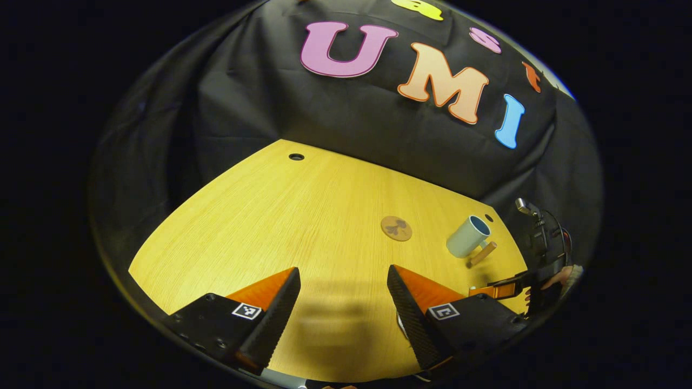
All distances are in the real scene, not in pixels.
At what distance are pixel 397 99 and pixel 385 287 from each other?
0.603m

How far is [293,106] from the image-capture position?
1.718ft

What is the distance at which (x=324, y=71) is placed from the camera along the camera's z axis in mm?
425

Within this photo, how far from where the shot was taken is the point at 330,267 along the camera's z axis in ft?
0.828

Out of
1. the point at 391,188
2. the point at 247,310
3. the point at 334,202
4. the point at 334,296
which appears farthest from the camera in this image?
the point at 391,188

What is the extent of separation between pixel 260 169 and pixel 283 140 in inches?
10.86

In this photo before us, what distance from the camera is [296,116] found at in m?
0.553

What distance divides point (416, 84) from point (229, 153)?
79.7cm

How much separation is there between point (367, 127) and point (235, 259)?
0.579m

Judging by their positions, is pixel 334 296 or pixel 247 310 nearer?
pixel 247 310

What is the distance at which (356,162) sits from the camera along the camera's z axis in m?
0.620

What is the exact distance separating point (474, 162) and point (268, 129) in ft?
2.792

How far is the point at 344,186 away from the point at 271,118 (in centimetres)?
43.0

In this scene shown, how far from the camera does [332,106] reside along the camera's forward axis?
51.8 centimetres

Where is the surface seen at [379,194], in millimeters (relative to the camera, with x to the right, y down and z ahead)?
(94, -12, 476)

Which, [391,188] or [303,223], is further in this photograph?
[391,188]

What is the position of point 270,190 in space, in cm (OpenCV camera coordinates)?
(-17.5, -1.9, 36.9)

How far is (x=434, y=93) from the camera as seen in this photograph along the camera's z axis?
437 millimetres

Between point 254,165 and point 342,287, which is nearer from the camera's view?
point 342,287

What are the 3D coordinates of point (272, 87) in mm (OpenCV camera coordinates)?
(-273, -465, 468)

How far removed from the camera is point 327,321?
0.173m

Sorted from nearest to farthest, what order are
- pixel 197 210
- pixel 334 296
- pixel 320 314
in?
pixel 320 314 → pixel 334 296 → pixel 197 210

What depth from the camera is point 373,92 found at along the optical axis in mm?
471
